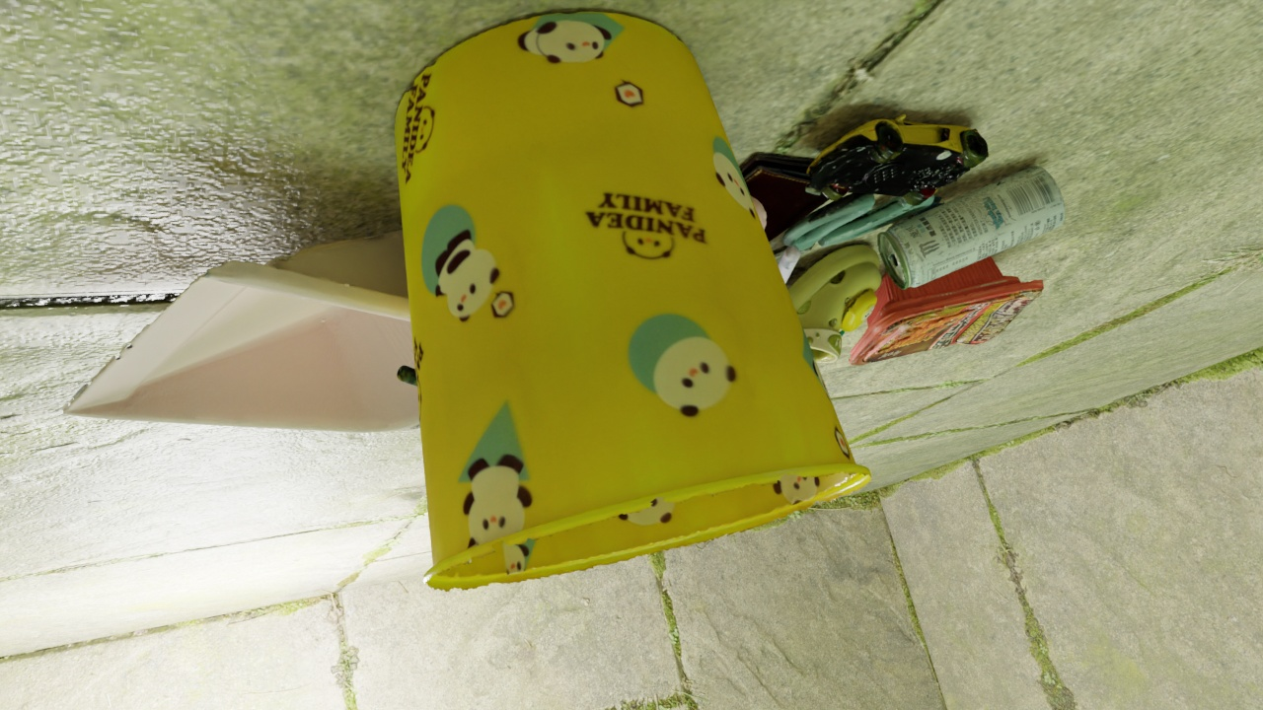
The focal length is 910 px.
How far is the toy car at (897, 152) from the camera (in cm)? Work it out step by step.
Edge pixels: (814, 158), (987, 156)
Physical size: about 12.5 cm
Size in pixels = sqrt((987 - 814)^2 + (158 - 156)^2) = 173 px
Distance from the camera = focal length * physical size / size in pixels = 910 * 12.5 / 173 = 65.8 cm
